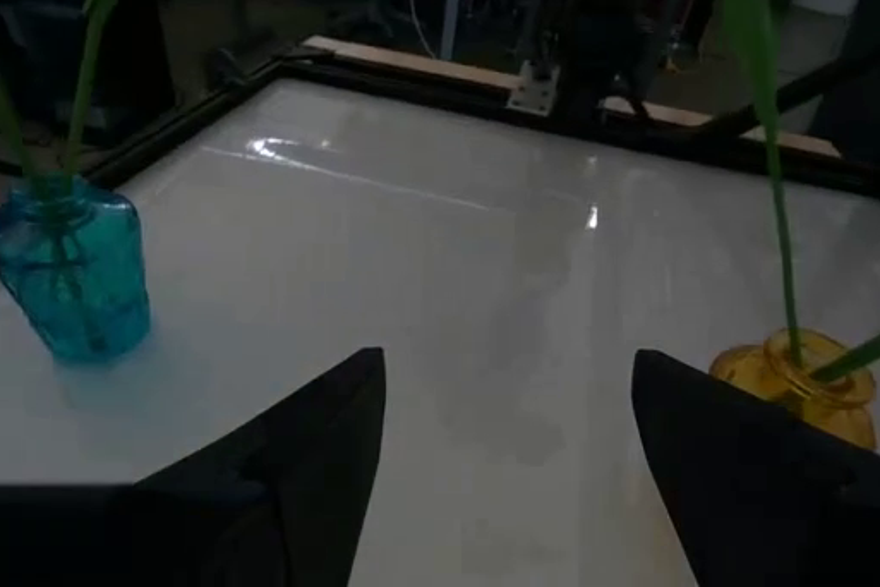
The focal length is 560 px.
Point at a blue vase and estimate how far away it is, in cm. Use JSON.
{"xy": [59, 237], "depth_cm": 26.8}
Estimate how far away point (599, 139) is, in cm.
66.0
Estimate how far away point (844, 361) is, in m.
0.242
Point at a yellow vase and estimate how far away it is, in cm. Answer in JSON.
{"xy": [760, 369], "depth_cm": 26.0}
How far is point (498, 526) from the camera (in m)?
0.272
